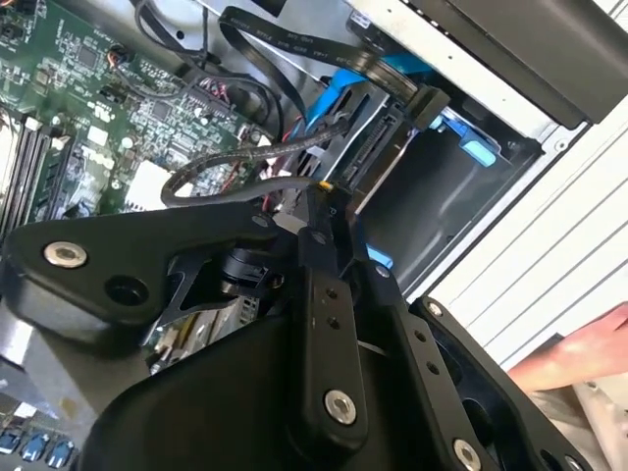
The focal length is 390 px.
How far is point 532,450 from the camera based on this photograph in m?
0.078

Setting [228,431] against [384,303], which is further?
[384,303]

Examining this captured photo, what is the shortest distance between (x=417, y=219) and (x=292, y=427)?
0.186m

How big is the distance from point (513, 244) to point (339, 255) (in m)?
0.314

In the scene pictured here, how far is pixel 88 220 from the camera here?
0.081 metres

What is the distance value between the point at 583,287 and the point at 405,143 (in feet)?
1.161

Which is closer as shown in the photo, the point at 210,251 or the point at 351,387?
the point at 351,387

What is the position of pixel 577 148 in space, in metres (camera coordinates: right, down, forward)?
(0.228, -0.073, 0.331)

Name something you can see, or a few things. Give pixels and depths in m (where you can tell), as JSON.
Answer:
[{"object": "disk", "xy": [365, 132], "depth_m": 0.176}, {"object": "black wire", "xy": [234, 193]}]

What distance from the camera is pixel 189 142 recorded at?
0.309m

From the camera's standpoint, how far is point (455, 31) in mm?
137

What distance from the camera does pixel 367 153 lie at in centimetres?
17.8

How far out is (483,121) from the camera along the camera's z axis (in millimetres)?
164

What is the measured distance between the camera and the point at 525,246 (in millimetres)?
384

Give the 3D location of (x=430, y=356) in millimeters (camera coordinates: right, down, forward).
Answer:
(27, 28, 88)

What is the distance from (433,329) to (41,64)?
0.327m

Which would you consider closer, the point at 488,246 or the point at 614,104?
the point at 614,104

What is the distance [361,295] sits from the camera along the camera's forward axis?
4.56 inches
